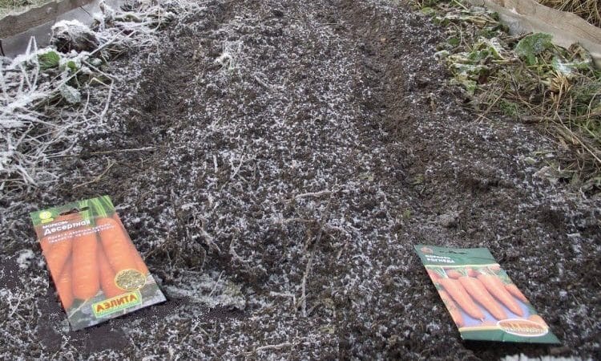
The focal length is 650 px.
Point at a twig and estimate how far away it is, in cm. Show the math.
Location: (105, 152)
Edge pixels: (48, 156), (155, 148)
Span in the image = sqrt((155 - 48)**2 + (156 - 148)**2) = 107 px
True span ~ 15.0 cm
Distance from the camera = focal length * true span / span in the image = 650 * 15.0 / 107 = 91.1 cm
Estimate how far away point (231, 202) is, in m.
0.82
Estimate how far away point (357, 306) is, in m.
0.72
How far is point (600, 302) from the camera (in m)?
0.72
